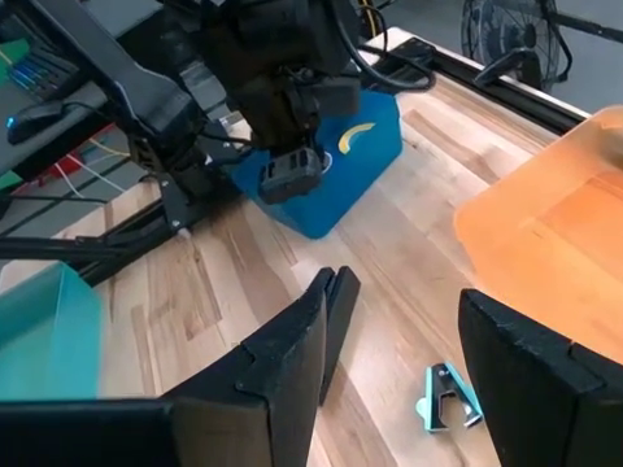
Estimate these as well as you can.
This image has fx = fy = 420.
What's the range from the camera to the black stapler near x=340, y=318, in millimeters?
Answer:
380 mm, roughly.
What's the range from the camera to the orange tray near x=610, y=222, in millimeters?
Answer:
339 mm, roughly.
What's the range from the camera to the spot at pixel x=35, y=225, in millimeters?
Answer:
2788 mm, roughly.
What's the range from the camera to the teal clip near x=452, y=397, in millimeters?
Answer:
305 mm, roughly.
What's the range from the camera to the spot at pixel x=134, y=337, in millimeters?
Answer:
501 mm, roughly.
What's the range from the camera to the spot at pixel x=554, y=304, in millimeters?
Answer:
319 mm, roughly.
